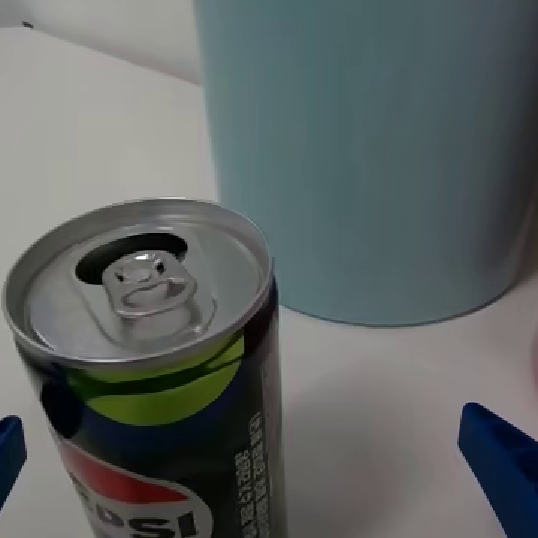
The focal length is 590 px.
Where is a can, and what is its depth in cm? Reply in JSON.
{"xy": [154, 437], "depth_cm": 10.4}
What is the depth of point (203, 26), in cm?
22.6
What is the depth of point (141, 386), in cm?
9.7
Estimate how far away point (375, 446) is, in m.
0.199
